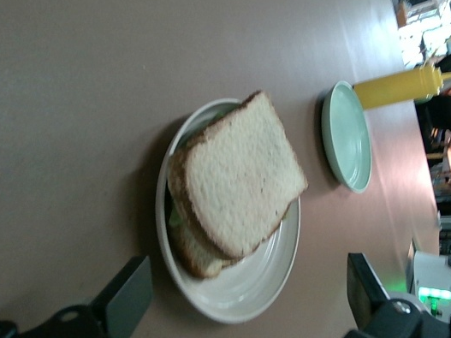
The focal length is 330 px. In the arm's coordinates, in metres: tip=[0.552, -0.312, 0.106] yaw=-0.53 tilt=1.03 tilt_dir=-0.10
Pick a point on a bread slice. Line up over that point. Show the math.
Bread slice: pixel (236, 177)
Where the gripper would land: (118, 254)
Offset right in the picture ≈ 0.068 m
Offset up in the picture ≈ 0.056 m
Picture right, in the arm's axes = (cos(yaw), sin(yaw)) = (cos(-0.53), sin(-0.53)) = (0.863, -0.506)
Picture up, in the arm's axes = (-sin(yaw), cos(yaw)) = (0.506, 0.863)
Move = offset right · picture right + offset up · picture up = 0.068 · (0.863, -0.506) + 0.056 · (0.506, 0.863) = (0.087, 0.014) m
Goal = tip + move = (0.552, -0.312) + (0.087, 0.014) = (0.639, -0.298) m
Distance to move = √(0.087² + 0.014²) = 0.088 m
Lined up before moving (within 0.02 m)? 0.088 ≥ 0.02, so no
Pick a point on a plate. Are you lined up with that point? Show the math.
Plate: pixel (234, 297)
Where the gripper would land: (118, 254)
Offset right in the picture ≈ 0.111 m
Offset up in the picture ≈ -0.043 m
Picture right, in the arm's axes = (cos(yaw), sin(yaw)) = (cos(-0.53), sin(-0.53)) = (0.863, -0.506)
Picture up, in the arm's axes = (-sin(yaw), cos(yaw)) = (0.506, 0.863)
Move = offset right · picture right + offset up · picture up = 0.111 · (0.863, -0.506) + (-0.043) · (0.506, 0.863) = (0.074, -0.093) m
Goal = tip + move = (0.552, -0.312) + (0.074, -0.093) = (0.626, -0.405) m
Distance to move = √(0.074² + (-0.093)²) = 0.119 m
Lined up (within 0.02 m)? 0.119 ≥ 0.02, so no
